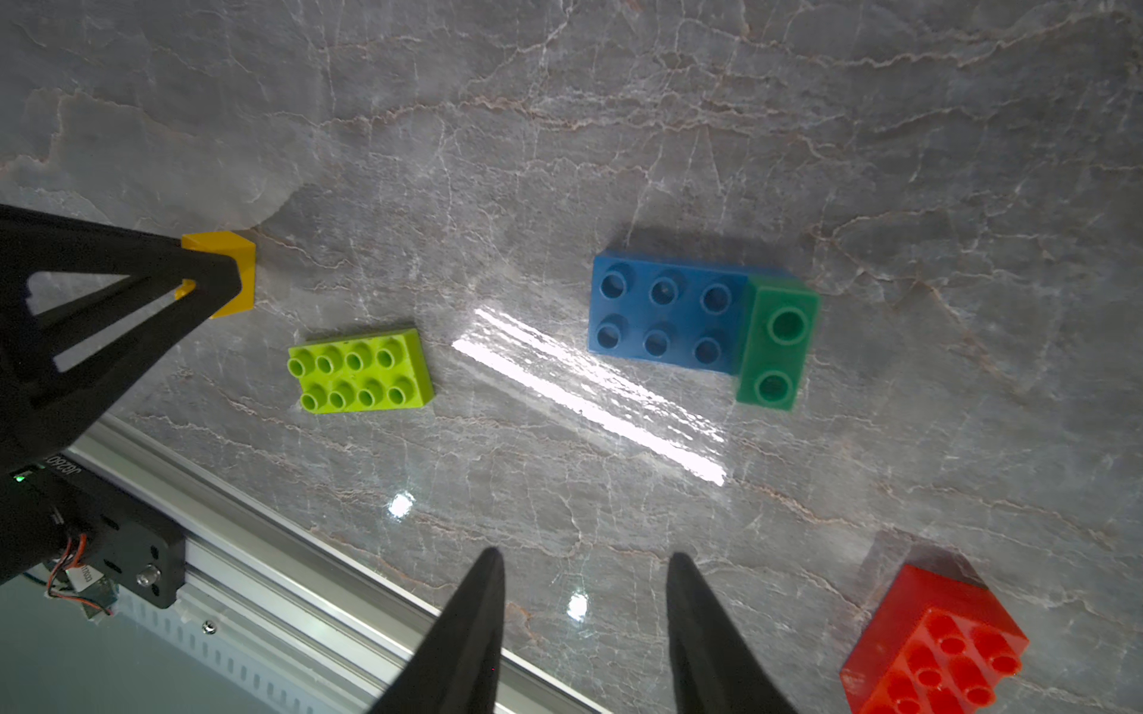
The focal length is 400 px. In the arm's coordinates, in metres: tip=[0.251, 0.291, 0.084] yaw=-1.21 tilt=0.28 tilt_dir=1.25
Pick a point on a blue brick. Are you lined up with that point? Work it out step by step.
Blue brick: at (664, 318)
Going straight down, the gripper lands at: (625, 424)
Error right in the image ≈ 0.013 m
Error up in the image ≈ 0.046 m
Image right, in the arm's axes = (cos(yaw), sin(yaw)) = (cos(-1.21), sin(-1.21)) = (0.353, -0.936)
Image up, in the arm's axes = (-sin(yaw), cos(yaw)) = (0.936, 0.353)
Move = error right · image right + error up · image up = 0.013 · (0.353, -0.936) + 0.046 · (0.936, 0.353) = (0.048, 0.004) m
Goal = tip + move = (0.251, 0.291) + (0.048, 0.004) = (0.299, 0.295) m
Distance to move = √(0.048² + 0.004²) = 0.048 m
Lined up (within 0.02 m)? 0.048 ≥ 0.02, so no
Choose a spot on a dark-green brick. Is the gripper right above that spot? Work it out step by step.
Dark-green brick: at (777, 344)
Going straight down, the gripper lands at: (625, 424)
Error right in the image ≈ 0.044 m
Error up in the image ≈ 0.045 m
Image right, in the arm's axes = (cos(yaw), sin(yaw)) = (cos(-1.21), sin(-1.21)) = (0.353, -0.936)
Image up, in the arm's axes = (-sin(yaw), cos(yaw)) = (0.936, 0.353)
Move = error right · image right + error up · image up = 0.044 · (0.353, -0.936) + 0.045 · (0.936, 0.353) = (0.058, -0.025) m
Goal = tip + move = (0.251, 0.291) + (0.058, -0.025) = (0.309, 0.266) m
Distance to move = √(0.058² + (-0.025)²) = 0.063 m
Lined up (within 0.02 m)? 0.063 ≥ 0.02, so no
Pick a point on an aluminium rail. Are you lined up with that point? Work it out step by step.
Aluminium rail: at (248, 556)
Going straight down, the gripper lands at: (625, 424)
Error right in the image ≈ -0.231 m
Error up in the image ≈ -0.113 m
Image right, in the arm's axes = (cos(yaw), sin(yaw)) = (cos(-1.21), sin(-1.21)) = (0.353, -0.936)
Image up, in the arm's axes = (-sin(yaw), cos(yaw)) = (0.936, 0.353)
Move = error right · image right + error up · image up = -0.231 · (0.353, -0.936) + (-0.113) · (0.936, 0.353) = (-0.187, 0.176) m
Goal = tip + move = (0.251, 0.291) + (-0.187, 0.176) = (0.064, 0.467) m
Distance to move = √((-0.187)² + 0.176²) = 0.257 m
Lined up (within 0.02 m)? 0.257 ≥ 0.02, so no
